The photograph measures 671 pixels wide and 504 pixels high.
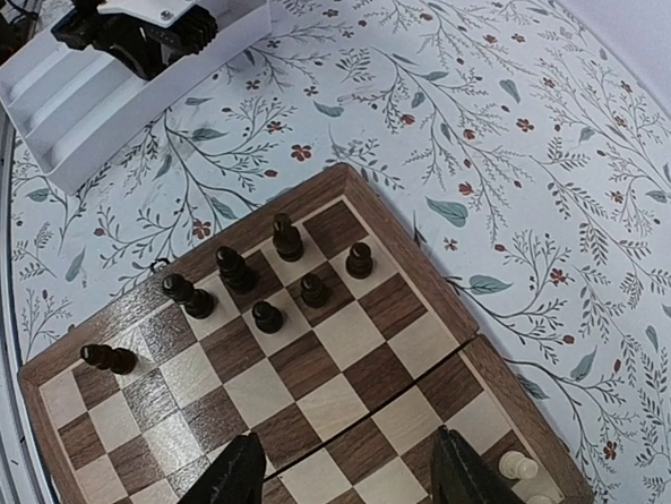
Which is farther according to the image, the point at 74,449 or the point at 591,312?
the point at 591,312

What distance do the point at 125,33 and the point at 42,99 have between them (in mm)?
171

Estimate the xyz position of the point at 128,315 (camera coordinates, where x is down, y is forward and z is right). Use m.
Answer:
(0.040, 0.219, -0.132)

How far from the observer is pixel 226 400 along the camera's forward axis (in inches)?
7.90

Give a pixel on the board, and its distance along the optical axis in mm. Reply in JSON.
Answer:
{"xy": [316, 392], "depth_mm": 203}

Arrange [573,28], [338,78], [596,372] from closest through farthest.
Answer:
[596,372] < [338,78] < [573,28]

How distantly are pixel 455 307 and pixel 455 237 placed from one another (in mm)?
64

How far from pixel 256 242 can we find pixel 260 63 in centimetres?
19.9

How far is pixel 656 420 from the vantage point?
0.678 ft

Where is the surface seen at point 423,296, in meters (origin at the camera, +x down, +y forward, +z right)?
(0.026, 0.223, 0.052)

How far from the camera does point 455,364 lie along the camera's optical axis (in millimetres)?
207

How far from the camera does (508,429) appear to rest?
0.191 metres

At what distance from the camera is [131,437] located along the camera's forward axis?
0.190 m

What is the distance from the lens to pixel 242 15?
361 millimetres

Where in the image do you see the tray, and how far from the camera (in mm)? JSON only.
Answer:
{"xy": [56, 92], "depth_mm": 331}

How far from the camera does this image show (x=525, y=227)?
0.268 meters

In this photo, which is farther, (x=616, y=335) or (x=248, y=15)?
(x=248, y=15)

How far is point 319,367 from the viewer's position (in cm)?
20.8

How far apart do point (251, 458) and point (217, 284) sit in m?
0.151
